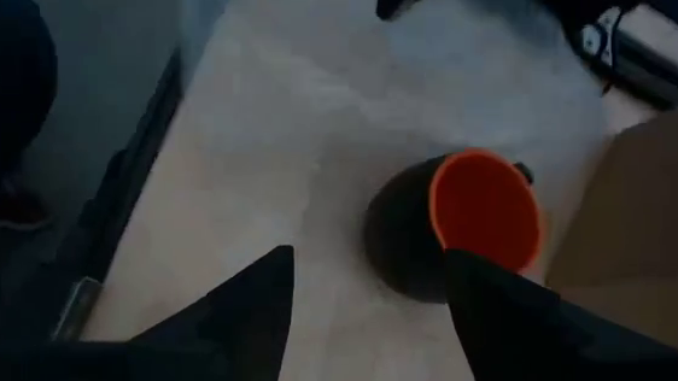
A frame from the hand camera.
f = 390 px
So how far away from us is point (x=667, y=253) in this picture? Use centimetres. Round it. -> 29 centimetres
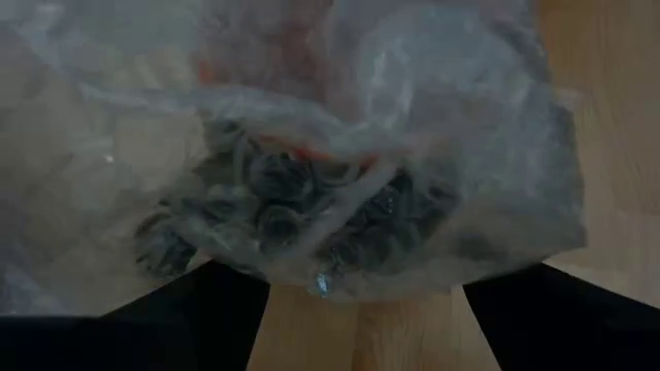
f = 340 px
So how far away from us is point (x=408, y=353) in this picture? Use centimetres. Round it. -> 15 centimetres
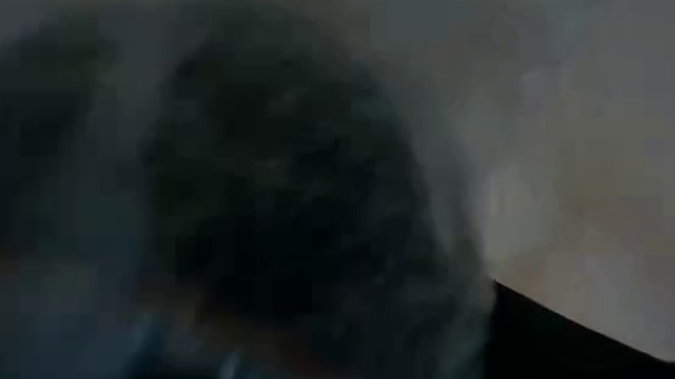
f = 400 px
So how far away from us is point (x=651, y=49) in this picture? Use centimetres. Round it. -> 13 centimetres
